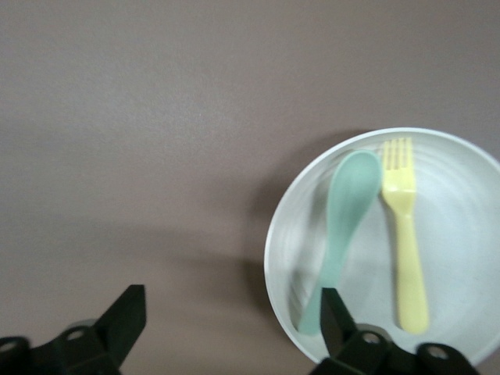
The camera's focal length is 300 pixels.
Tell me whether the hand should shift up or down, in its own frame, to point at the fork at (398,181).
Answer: up
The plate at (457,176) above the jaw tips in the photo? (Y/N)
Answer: Y
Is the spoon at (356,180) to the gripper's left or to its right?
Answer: right
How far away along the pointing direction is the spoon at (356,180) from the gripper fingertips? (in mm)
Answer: 70
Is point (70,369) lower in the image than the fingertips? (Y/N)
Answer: Y
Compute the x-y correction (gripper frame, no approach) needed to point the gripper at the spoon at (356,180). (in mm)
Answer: right by 89, then up by 64
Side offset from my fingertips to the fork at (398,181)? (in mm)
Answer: right by 125
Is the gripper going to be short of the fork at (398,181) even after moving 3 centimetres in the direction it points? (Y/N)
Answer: Y
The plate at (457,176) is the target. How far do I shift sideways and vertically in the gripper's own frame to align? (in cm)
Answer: right by 17, then up by 7
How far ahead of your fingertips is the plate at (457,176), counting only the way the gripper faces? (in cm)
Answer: 8
